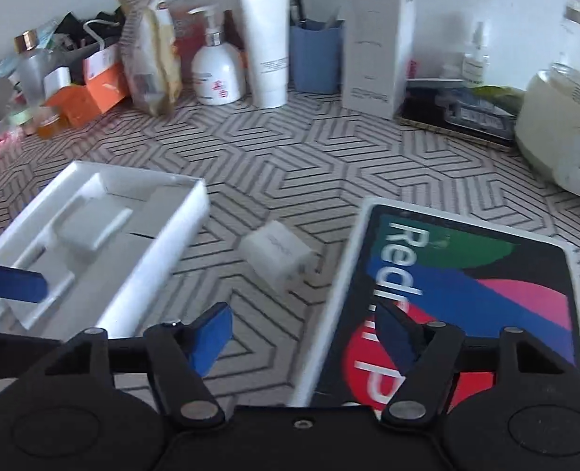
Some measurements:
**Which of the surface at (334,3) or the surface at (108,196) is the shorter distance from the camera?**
The surface at (108,196).

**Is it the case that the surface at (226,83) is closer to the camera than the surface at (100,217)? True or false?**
False.

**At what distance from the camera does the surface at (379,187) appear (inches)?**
12.7 inches.

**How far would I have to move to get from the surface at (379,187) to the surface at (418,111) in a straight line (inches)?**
6.6 inches.

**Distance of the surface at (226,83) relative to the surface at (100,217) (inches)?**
10.8 inches.

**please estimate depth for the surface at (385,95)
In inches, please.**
15.7 inches.

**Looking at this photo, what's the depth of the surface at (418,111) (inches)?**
16.4 inches.

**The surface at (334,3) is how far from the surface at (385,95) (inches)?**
6.7 inches.

